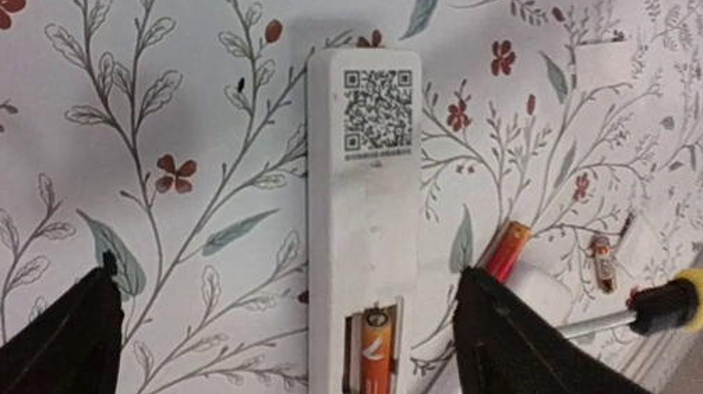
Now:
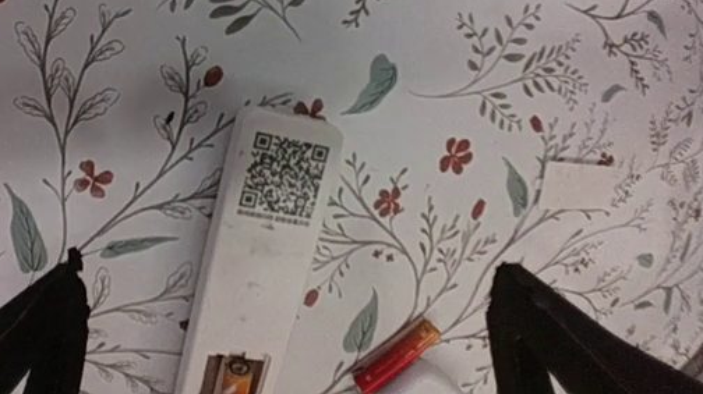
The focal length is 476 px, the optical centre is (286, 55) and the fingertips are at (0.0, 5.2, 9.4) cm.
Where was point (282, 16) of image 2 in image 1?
out of view
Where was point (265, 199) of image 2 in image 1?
[367, 138]
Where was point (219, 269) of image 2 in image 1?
[340, 223]
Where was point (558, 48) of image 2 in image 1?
out of view
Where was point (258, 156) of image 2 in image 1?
[351, 95]
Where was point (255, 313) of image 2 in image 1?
[382, 258]
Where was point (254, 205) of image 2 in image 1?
[359, 146]
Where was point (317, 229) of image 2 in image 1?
[418, 154]
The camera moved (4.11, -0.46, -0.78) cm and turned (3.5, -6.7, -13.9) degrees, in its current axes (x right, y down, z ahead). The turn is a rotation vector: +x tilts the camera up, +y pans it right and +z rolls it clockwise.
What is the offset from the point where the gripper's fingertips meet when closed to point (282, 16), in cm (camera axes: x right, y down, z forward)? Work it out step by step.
Same point in image 1: out of view, so can't triangulate
Depth: about 17.4 cm
Right of the camera = (x - centre x) * depth / focal length = (282 - 286) * 17.4 / 476 = -0.1 cm
Down from the camera = (y - centre y) * depth / focal length = (16 - 55) * 17.4 / 476 = -1.4 cm
Offset = (right, down, depth) - fingertips = (-0.1, -1.4, 17.4) - (0.0, 5.2, 9.4) = (-0.1, -6.6, 8.0) cm
Between the fingers? no
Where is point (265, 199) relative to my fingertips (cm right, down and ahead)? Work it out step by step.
Same point in image 1: (367, 138)
Lens distortion: small
With the camera's turn undone = (367, 138) rotated by (-3.5, 6.7, 13.9) degrees = (400, 195)
Parallax in x = 400 - 265 = 135 px
Pixels from centre = 400 - 286 = 114 px
Depth = (focal length * move right - pixels from centre * move ahead) / parallax = (476 * 4.11 - 114 * (-0.78)) / 135 = (1956.36 - (-88.92)) / 135 = 2045.28 / 135 = 15.2 cm
Right of the camera: about -0.7 cm
Down from the camera: about 4.8 cm
Offset = (right, down, depth) - fingertips = (-0.7, 4.8, 15.2) - (0.0, 5.2, 9.4) = (-0.7, -0.4, 5.8) cm
Between the fingers? no
